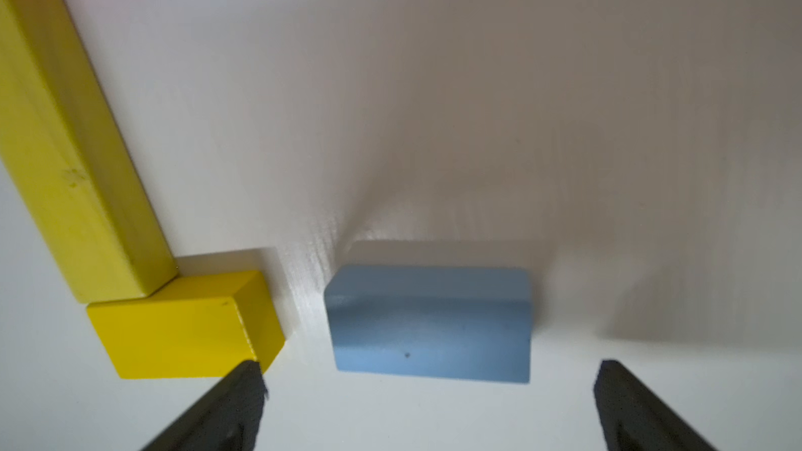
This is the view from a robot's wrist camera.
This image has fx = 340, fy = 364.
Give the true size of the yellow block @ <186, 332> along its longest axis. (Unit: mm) 64
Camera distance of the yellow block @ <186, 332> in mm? 115
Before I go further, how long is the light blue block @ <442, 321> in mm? 58
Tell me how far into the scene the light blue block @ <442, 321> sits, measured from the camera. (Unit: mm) 96
